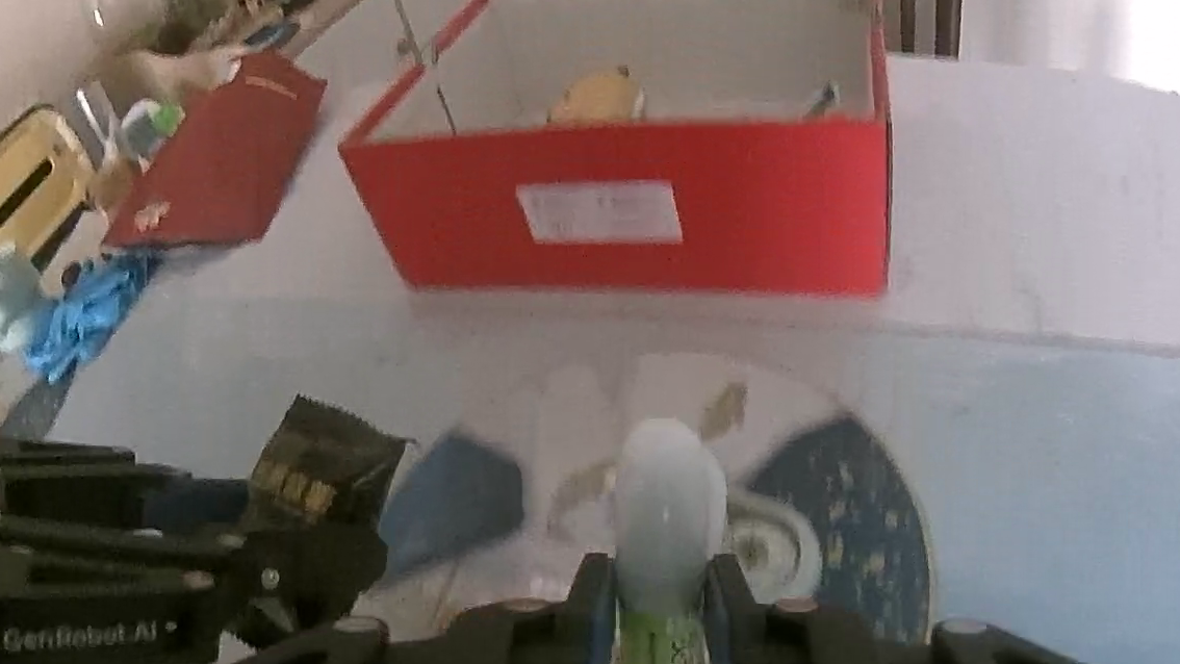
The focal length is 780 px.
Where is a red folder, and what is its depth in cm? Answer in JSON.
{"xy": [222, 149], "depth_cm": 56.8}
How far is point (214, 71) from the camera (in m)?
0.727
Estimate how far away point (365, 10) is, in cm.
88.9
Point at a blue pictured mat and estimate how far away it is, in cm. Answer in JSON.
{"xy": [1096, 471], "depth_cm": 29.4}
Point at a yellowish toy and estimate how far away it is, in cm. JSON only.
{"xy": [601, 92], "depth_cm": 43.2}
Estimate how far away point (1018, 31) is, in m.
1.086
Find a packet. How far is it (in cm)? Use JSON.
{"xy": [321, 471], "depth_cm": 20.4}
